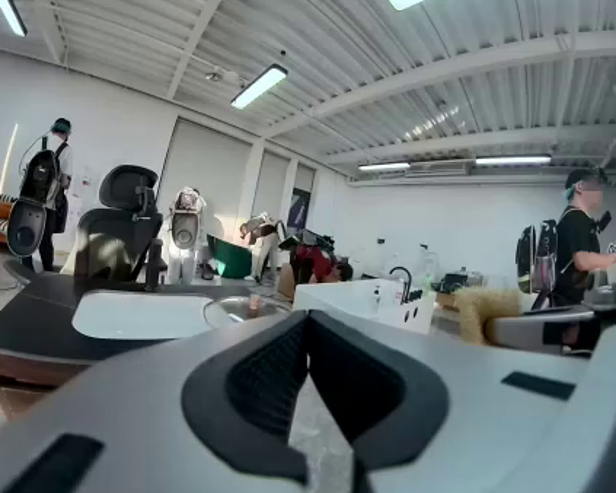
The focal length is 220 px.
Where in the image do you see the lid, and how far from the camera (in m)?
[248,309], 0.755 m

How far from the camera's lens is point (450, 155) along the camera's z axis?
3.579 meters

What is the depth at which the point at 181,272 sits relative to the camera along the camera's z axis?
8.977ft

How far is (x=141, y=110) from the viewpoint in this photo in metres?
2.609

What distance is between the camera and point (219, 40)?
1.672 m

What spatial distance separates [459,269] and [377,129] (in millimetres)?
3243

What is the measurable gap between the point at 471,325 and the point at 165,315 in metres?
0.711

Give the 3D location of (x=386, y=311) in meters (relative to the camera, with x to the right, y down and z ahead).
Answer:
(0.564, 0.483, 1.560)

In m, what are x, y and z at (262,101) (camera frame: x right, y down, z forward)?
(-0.747, -2.315, 3.010)

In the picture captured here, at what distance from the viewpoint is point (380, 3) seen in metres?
1.051

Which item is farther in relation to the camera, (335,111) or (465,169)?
(465,169)

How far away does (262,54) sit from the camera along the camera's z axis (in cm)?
190.6

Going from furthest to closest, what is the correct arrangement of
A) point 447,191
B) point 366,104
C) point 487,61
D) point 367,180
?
1. point 367,180
2. point 447,191
3. point 366,104
4. point 487,61

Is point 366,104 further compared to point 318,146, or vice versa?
point 318,146

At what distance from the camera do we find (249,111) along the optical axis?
11.181 feet

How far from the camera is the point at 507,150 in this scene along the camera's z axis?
2818 mm

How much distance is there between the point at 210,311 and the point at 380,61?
264.0 cm

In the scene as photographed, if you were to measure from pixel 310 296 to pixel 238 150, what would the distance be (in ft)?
11.634
